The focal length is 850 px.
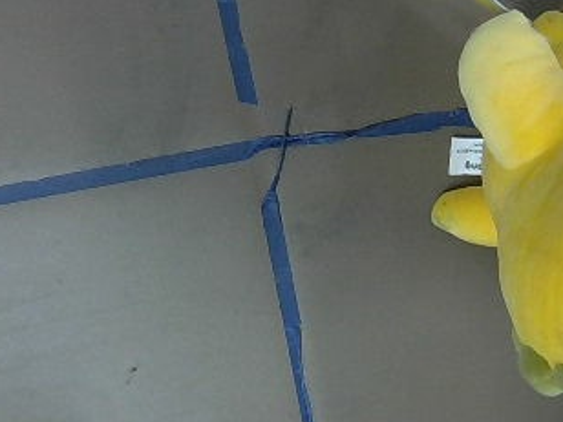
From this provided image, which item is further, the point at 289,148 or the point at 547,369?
the point at 289,148

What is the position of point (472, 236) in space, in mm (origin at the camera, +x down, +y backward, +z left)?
(13, -446, -102)

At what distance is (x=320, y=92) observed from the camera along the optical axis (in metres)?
0.46

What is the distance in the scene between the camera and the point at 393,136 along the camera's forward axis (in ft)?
1.51

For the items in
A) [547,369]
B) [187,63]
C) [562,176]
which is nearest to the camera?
[562,176]

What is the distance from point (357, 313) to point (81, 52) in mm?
202

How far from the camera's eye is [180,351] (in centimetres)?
48.1

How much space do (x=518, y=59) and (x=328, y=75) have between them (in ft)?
0.47

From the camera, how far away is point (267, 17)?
1.488 feet

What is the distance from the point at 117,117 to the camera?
463mm

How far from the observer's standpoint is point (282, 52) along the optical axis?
45.6 cm

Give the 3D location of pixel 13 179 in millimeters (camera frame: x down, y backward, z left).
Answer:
(-16, -470, 142)

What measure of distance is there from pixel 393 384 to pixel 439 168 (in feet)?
0.41

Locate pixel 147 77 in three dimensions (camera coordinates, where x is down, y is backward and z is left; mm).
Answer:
(-69, -460, 70)

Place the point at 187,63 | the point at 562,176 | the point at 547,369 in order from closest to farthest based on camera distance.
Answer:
1. the point at 562,176
2. the point at 547,369
3. the point at 187,63

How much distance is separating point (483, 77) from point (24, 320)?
11.30 inches

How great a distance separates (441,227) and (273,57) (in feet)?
0.42

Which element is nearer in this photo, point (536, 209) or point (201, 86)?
point (536, 209)

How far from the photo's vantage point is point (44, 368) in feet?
1.59

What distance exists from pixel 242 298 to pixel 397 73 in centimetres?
14.9

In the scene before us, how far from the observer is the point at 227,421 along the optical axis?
486mm

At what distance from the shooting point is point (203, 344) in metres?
0.48

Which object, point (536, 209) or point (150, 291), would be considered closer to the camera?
point (536, 209)
